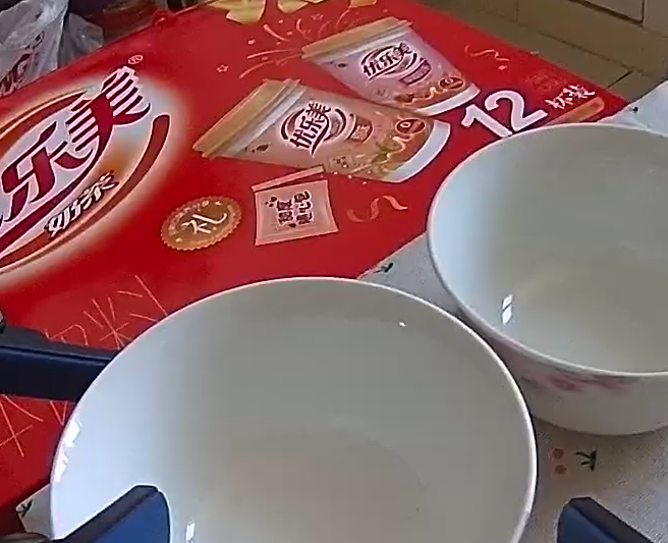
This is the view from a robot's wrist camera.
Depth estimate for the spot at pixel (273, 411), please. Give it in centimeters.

18.3

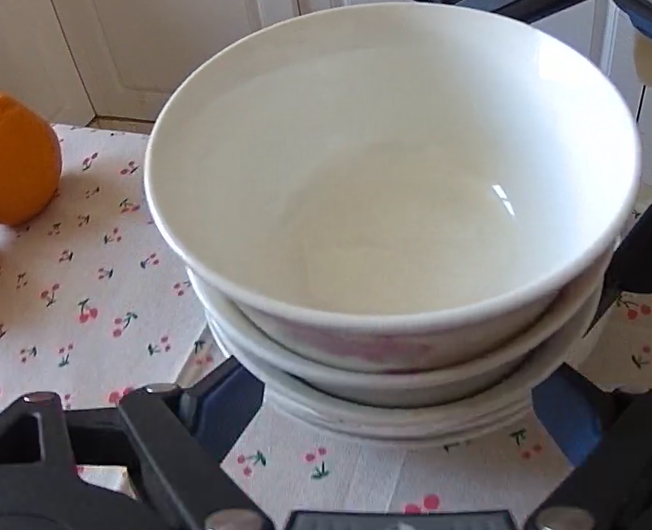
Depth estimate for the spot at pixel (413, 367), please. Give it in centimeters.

9.8

